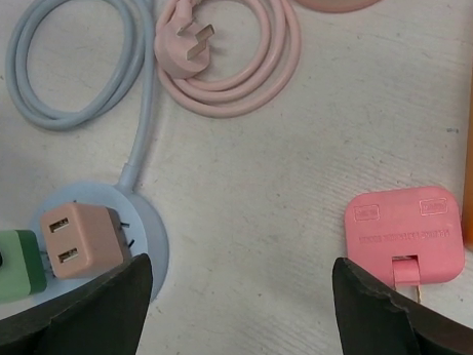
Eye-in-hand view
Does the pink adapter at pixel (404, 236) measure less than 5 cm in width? no
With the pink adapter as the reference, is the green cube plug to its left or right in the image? left
